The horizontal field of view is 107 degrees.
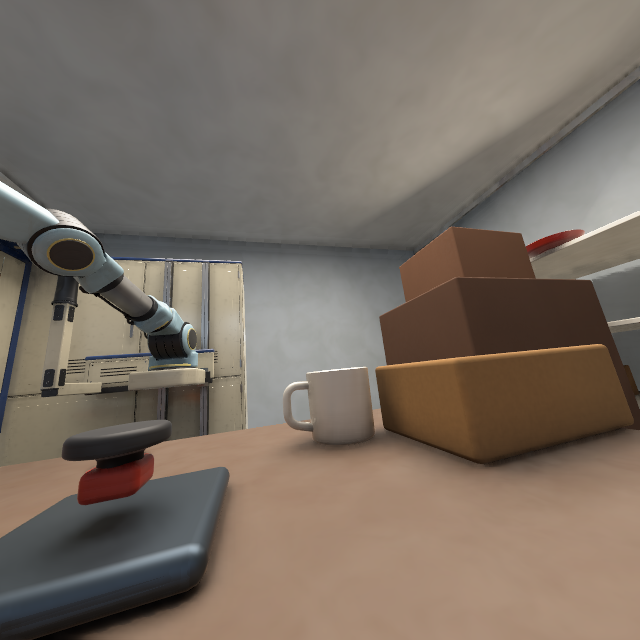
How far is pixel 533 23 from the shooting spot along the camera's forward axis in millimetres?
1323

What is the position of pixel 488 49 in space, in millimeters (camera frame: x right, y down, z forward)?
(1006, -1614, 1416)

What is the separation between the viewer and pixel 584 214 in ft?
6.110

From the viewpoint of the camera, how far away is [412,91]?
1.594m

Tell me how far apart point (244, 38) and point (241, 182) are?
3.274 feet

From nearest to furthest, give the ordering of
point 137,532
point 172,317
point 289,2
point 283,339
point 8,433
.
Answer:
point 137,532, point 172,317, point 8,433, point 289,2, point 283,339

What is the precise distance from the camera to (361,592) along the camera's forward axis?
0.315 ft

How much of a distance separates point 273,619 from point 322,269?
3323mm

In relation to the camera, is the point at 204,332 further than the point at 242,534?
Yes

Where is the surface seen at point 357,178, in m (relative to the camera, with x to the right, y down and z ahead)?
(0.359, -1.355, 2.271)

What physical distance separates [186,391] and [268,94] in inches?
72.66

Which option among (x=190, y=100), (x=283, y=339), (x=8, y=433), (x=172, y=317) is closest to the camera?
(x=172, y=317)

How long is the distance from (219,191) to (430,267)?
2.080 meters

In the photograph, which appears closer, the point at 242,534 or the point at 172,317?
the point at 242,534

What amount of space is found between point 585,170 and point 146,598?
304.7 cm

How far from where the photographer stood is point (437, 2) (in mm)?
1211

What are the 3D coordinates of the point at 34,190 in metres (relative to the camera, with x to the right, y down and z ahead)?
(-2.471, -1.121, 2.054)

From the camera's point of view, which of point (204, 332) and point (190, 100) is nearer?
point (204, 332)

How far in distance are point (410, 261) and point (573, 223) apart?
1.695 meters

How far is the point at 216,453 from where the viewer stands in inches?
12.20

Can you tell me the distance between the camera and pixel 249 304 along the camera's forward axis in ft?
9.597

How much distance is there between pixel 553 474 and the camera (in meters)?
0.173

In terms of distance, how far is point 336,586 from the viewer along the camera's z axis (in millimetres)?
100
